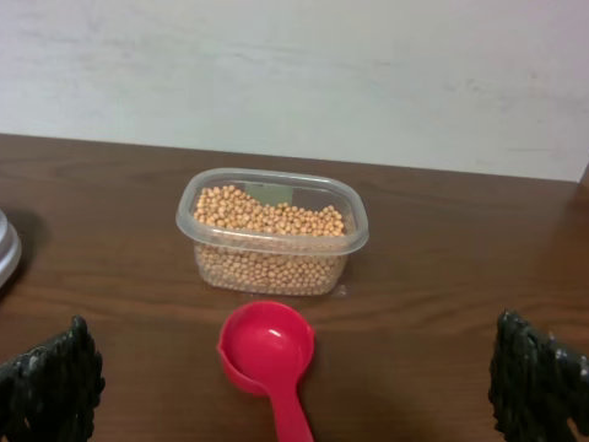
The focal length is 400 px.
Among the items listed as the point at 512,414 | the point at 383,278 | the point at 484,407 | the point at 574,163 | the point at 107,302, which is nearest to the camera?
the point at 512,414

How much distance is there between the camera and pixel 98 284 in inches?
13.37

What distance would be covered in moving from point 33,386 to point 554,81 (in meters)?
0.73

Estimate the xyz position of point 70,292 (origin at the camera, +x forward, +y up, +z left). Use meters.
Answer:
(0.328, -0.060, 0.187)

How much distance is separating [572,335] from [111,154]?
0.58m

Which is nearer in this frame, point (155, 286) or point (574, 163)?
point (155, 286)

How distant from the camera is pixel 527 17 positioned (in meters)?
0.55

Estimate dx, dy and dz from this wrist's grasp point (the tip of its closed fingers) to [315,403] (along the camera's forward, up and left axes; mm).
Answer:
(173, -88, -16)

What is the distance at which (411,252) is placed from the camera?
43.4cm

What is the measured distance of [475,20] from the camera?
54.6 cm

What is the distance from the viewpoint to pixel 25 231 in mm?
393

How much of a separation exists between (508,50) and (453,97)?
95mm

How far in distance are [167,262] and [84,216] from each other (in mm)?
126

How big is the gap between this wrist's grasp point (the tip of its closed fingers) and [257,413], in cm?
18.6

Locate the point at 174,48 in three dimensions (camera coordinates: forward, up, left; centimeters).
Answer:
(53.2, 23.3, 16.2)

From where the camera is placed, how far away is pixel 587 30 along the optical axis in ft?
1.86

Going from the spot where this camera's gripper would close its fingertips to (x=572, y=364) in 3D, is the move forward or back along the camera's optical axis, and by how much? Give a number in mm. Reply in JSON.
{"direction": "back", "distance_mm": 26}

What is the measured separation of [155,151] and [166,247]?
0.808 feet

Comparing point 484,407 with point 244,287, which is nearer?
point 484,407

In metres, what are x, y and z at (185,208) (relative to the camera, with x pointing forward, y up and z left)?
(0.323, 0.011, 0.088)

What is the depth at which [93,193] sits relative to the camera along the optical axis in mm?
467

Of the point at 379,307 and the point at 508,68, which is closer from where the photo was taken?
the point at 379,307

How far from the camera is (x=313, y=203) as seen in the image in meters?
0.40

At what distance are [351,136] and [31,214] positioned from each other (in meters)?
0.44

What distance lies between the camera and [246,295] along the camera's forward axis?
348 mm

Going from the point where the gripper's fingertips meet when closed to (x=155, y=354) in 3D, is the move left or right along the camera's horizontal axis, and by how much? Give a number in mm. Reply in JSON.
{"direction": "left", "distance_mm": 99}

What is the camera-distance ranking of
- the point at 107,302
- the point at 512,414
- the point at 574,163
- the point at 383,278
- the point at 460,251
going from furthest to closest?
the point at 574,163 > the point at 460,251 > the point at 383,278 > the point at 107,302 > the point at 512,414
